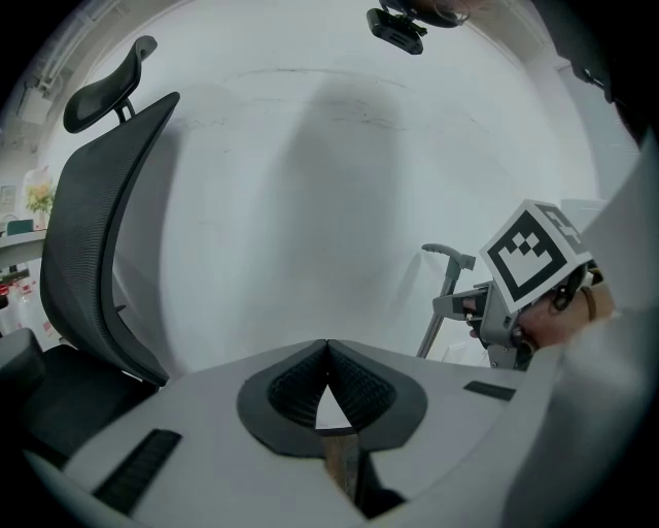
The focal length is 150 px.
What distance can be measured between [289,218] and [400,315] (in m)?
0.293

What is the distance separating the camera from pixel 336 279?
280 millimetres

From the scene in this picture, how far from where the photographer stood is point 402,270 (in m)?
0.288

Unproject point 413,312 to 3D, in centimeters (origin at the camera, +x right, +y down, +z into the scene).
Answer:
(18.7, 10.7, 31.0)

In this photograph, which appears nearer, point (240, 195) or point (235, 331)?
point (240, 195)

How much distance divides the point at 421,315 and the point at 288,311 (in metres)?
0.290

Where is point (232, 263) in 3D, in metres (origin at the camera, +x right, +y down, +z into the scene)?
(-0.176, -0.002, 0.257)

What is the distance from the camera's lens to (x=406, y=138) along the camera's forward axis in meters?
0.237

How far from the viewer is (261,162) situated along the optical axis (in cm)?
22.8

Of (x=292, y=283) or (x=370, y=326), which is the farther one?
(x=370, y=326)

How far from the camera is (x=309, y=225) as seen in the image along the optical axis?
257 millimetres

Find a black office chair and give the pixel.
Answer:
(98,237)

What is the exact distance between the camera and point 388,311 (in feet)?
0.995

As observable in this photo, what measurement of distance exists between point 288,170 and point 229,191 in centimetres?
11.2

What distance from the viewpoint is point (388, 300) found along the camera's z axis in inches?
11.73

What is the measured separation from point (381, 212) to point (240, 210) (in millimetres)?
249

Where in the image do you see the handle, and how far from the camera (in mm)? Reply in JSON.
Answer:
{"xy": [434, 329], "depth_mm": 210}

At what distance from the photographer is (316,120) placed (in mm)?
219

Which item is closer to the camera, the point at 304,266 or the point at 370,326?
the point at 304,266
